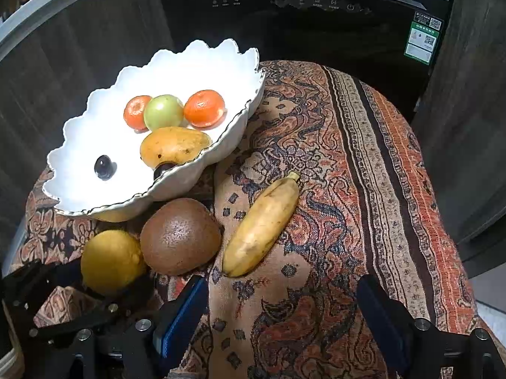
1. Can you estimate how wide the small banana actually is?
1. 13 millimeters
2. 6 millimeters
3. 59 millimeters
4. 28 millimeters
4
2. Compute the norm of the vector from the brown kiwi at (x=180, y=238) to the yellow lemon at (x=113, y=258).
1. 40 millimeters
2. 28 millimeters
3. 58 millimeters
3
